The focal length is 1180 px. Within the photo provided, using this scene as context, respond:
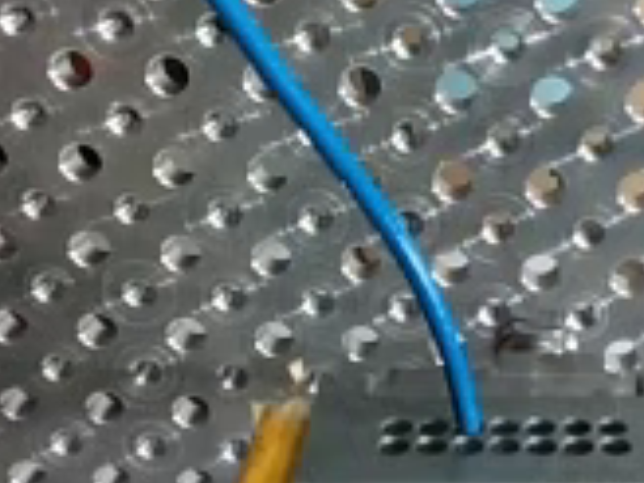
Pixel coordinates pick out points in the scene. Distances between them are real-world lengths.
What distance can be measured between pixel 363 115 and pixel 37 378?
103mm

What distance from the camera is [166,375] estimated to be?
286 mm

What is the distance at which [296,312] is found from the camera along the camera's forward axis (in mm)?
274

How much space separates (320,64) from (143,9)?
3.8 cm

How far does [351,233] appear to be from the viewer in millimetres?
265

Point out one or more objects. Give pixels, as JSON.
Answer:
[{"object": "blue cable", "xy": [300, 107]}]

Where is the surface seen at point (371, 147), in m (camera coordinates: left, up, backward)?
(-0.011, 0.020, -0.257)

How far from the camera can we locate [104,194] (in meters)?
0.271

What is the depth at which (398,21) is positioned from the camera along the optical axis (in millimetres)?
246

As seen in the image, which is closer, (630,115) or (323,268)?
(630,115)

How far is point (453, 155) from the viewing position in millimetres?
254

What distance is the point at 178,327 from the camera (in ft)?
0.925

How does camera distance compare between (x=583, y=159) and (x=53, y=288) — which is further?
(x=53, y=288)

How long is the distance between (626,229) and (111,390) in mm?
127

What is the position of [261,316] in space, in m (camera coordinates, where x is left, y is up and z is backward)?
(0.014, -0.017, -0.276)

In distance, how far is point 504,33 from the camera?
245mm

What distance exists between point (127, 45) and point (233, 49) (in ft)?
0.073

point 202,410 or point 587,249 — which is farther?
point 202,410
